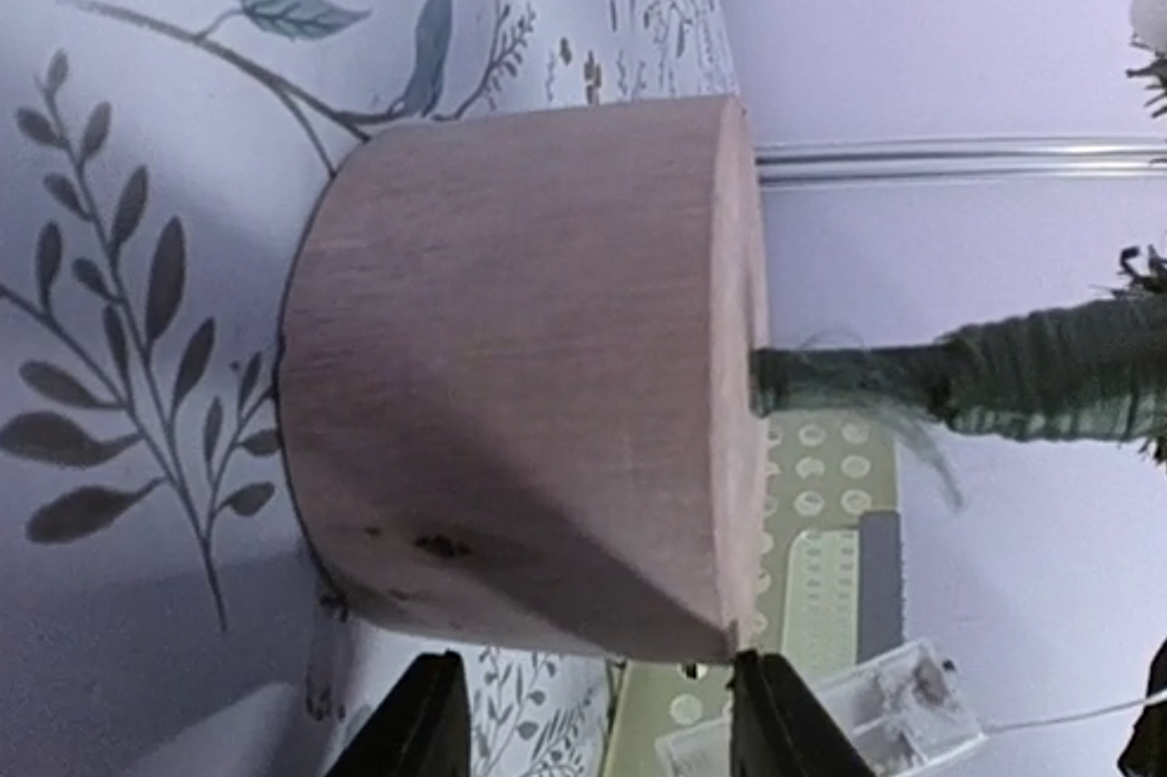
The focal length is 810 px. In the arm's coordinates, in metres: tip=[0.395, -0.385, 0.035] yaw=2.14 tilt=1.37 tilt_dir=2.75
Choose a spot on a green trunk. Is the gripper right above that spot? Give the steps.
Green trunk: at (1087, 373)
Going straight down, the gripper lands at: (384, 661)
Gap right in the image ≈ 0.000 m
Gap up in the image ≈ 0.038 m
Image right, in the arm's axes = (cos(yaw), sin(yaw)) = (cos(2.14), sin(2.14)) = (-0.539, 0.842)
Image up, in the arm's axes = (-sin(yaw), cos(yaw)) = (-0.842, -0.539)
Move = gap right × image right + gap up × image up = 0.000 × (-0.539, 0.842) + 0.038 × (-0.842, -0.539) = (-0.032, -0.020) m
New position = tip + move = (0.395, -0.385) + (-0.032, -0.020) = (0.363, -0.405) m
Length of the move = √((-0.032)² + (-0.020)²) = 0.038 m
Lined up (within 0.02 m)? 0.038 ≥ 0.02, so no
